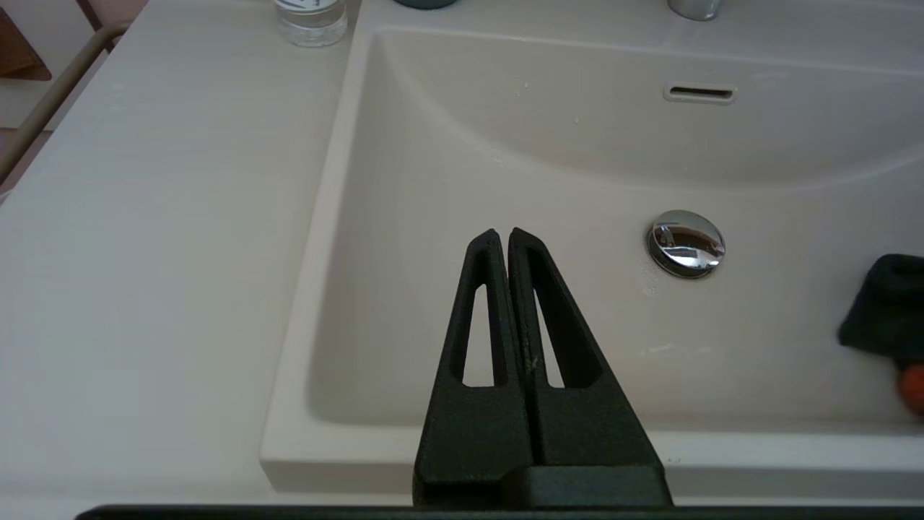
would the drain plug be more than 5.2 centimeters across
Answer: Yes.
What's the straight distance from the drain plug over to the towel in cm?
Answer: The segment joining the drain plug and the towel has a length of 16 centimeters.
